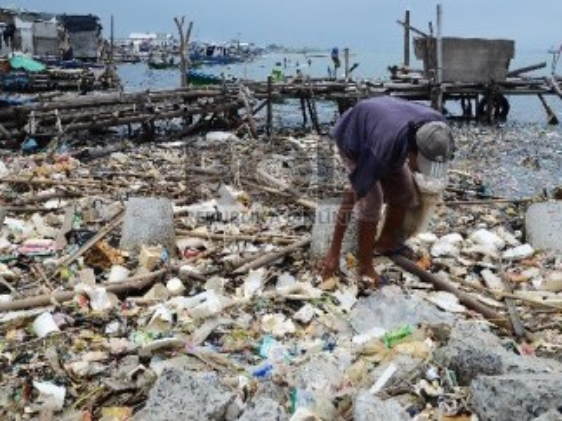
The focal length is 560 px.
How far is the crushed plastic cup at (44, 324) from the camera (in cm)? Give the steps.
Endpoints: (32, 330), (55, 321)
Real size ≈ 17.9 cm
Size in the image = √((55 − 32)² + (330 − 321)²) = 25 px
Depth = focal length × real size / size in the image = 560 × 17.9 / 25 = 401.0 cm
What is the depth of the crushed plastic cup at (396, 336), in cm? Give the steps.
Endpoints: (384, 343), (410, 326)
Real size ≈ 21.9 cm
Size in the image = √((410 − 384)² + (343 − 326)²) = 31 px
Depth = focal length × real size / size in the image = 560 × 21.9 / 31 = 395.6 cm
